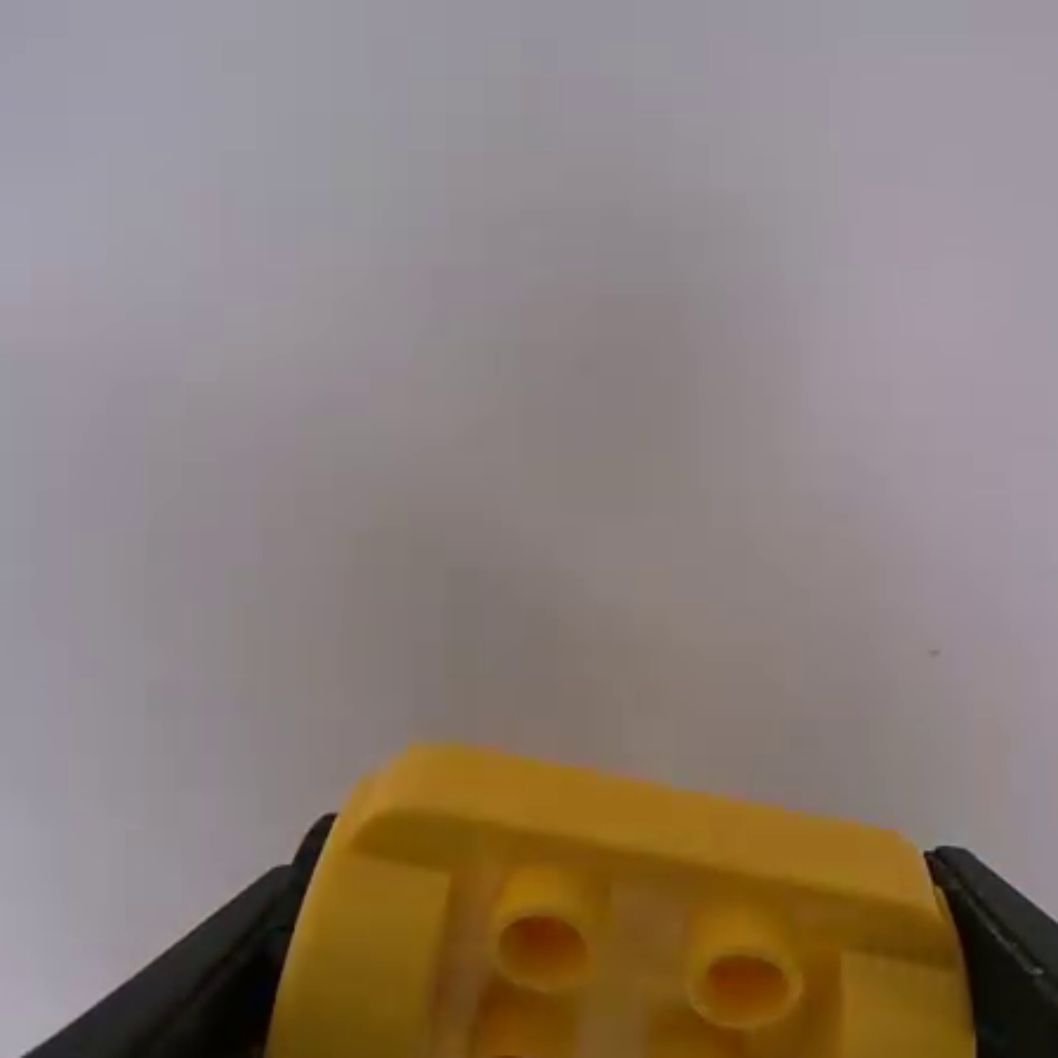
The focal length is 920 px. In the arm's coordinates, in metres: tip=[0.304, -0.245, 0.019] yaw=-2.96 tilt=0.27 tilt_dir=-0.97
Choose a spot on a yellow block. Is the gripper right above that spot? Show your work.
Yellow block: at (632, 814)
Spot straight below the gripper: (621, 908)
Error right in the picture ≈ 0.003 m
Error up in the picture ≈ 0.017 m
Picture right, in the arm's axes = (cos(yaw), sin(yaw)) = (cos(-2.96), sin(-2.96)) = (-0.984, -0.181)
Picture up, in the arm's axes = (-sin(yaw), cos(yaw)) = (0.181, -0.984)
Move = error right * picture right + error up * picture up = 0.003 * (-0.984, -0.181) + 0.017 * (0.181, -0.984) = (0.000, -0.017) m
Target = tip + move = (0.304, -0.245) + (0.000, -0.017) = (0.304, -0.262) m
Length of the move = sqrt(0.000^2 + (-0.017)^2) = 0.017 m
Lined up (within 0.02 m)? 0.017 < 0.02, so yes
